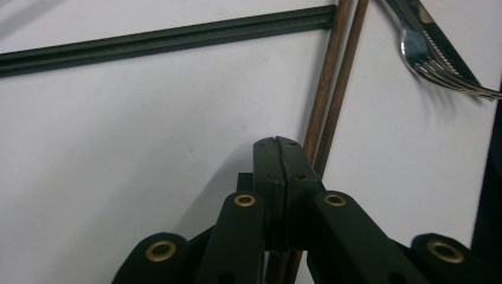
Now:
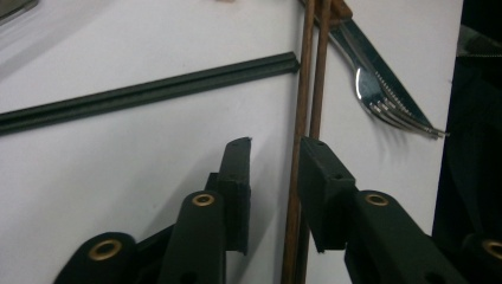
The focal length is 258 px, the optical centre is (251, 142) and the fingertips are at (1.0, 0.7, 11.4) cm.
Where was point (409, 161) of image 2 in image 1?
[456, 124]
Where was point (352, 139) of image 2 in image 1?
[395, 98]
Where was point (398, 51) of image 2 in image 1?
[447, 11]
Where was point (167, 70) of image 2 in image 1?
[202, 16]
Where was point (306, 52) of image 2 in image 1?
[342, 9]
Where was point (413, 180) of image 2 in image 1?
[461, 144]
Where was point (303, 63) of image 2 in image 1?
[338, 21]
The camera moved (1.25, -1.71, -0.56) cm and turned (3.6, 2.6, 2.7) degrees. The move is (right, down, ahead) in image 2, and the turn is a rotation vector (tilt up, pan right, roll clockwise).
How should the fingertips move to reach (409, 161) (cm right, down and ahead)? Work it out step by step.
Same point in image 1: (456, 124)
Lens distortion: small
With the camera's turn undone = (456, 124) rotated by (-3.6, -2.6, -2.7) degrees = (436, 132)
Disparity in y = 132 − 161 = -29 px
Pixels from centre = 132 − 142 = -10 px
Depth = (focal length × move down − pixels from centre × move ahead) / disparity = (258 × (-1.71) − (-10) × (-0.56)) / (-29) = (-441.18 − 5.6) / (-29) = -446.78 / (-29) = 15.4 cm
Right of the camera = (x − centre x) × depth / focal length = (409 − 251) × 15.4 / 258 = 9.4 cm
Down from the camera = (y − centre y) × depth / focal length = (161 − 142) × 15.4 / 258 = 1.1 cm
From the fingertips = (right, down, depth) − fingertips = (9.4, 1.1, 15.4) − (1.0, 0.7, 11.4) = (8.4, 0.4, 4.0) cm
Between the fingers? no
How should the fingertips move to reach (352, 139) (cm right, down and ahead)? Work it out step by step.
Same point in image 1: (395, 98)
Lens distortion: small
With the camera's turn undone = (395, 98) rotated by (-3.6, -2.6, -2.7) degrees = (377, 109)
Disparity in y = 109 − 139 = -30 px
Pixels from centre = 109 − 142 = -33 px
Depth = (focal length × move down − pixels from centre × move ahead) / disparity = (258 × (-1.71) − (-33) × (-0.56)) / (-30) = (-441.18 − 18.48) / (-30) = -459.66 / (-30) = 15.3 cm
Right of the camera = (x − centre x) × depth / focal length = (352 − 251) × 15.3 / 258 = 6.0 cm
Down from the camera = (y − centre y) × depth / focal length = (139 − 142) × 15.3 / 258 = -0.2 cm
From the fingertips = (right, down, depth) − fingertips = (6.0, -0.2, 15.3) − (1.0, 0.7, 11.4) = (5.0, -0.9, 3.9) cm
Between the fingers? no
